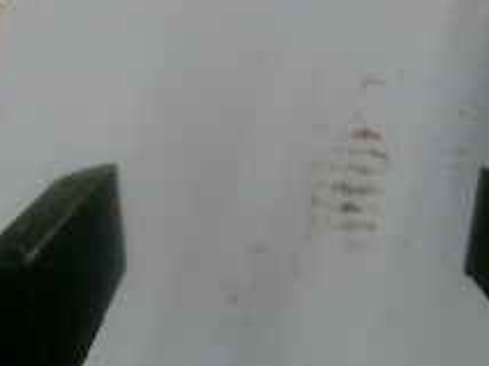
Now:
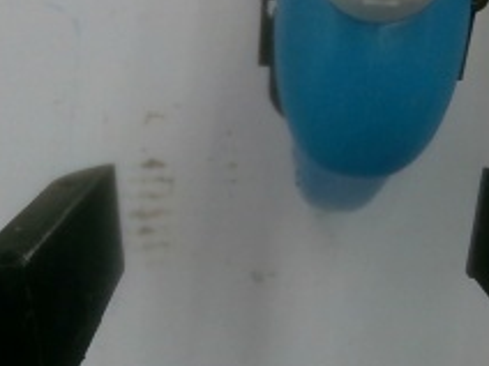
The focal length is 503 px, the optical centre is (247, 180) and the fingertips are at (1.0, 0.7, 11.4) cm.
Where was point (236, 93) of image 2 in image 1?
[474, 69]
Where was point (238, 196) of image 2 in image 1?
[464, 185]
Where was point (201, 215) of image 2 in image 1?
[418, 199]
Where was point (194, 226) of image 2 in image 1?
[408, 211]
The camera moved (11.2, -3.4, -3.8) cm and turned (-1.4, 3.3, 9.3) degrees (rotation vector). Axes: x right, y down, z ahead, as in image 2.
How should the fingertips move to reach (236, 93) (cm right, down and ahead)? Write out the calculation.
In image 1: (474, 69)
Lens distortion: small
With the camera's turn undone = (474, 69) rotated by (1.4, -3.3, -9.3) degrees = (420, 26)
Disparity in x = 420 - 236 = 184 px
Pixels from centre = 420 - 247 = 173 px
Depth = (focal length × move right - pixels from centre × move ahead) / disparity = (503 × 11.2 - 173 × (-3.8)) / 184 = (5633.6 - (-657.4)) / 184 = 6291 / 184 = 34.2 cm
Right of the camera = (x - centre x) × depth / focal length = (236 - 247) × 34.2 / 503 = -0.7 cm
Down from the camera = (y - centre y) × depth / focal length = (93 - 180) × 34.2 / 503 = -5.9 cm
From the fingertips = (right, down, depth) - fingertips = (-0.7, -5.9, 34.2) - (1.0, 0.7, 11.4) = (-1.7, -6.6, 22.8) cm
Would closing now pinch that exact spot? no
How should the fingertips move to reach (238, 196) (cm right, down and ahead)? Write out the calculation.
In image 1: (464, 185)
Lens distortion: small
With the camera's turn undone = (464, 185) rotated by (1.4, -3.3, -9.3) degrees = (428, 141)
Disparity in x = 428 - 238 = 190 px
Pixels from centre = 428 - 247 = 181 px
Depth = (focal length × move right - pixels from centre × move ahead) / disparity = (503 × 11.2 - 181 × (-3.8)) / 190 = (5633.6 - (-687.8)) / 190 = 6321.4 / 190 = 33.3 cm
Right of the camera = (x - centre x) × depth / focal length = (238 - 247) × 33.3 / 503 = -0.6 cm
Down from the camera = (y - centre y) × depth / focal length = (196 - 180) × 33.3 / 503 = 1.1 cm
From the fingertips = (right, down, depth) - fingertips = (-0.6, 1.1, 33.3) - (1.0, 0.7, 11.4) = (-1.6, 0.4, 21.9) cm
Would closing now pinch that exact spot? no
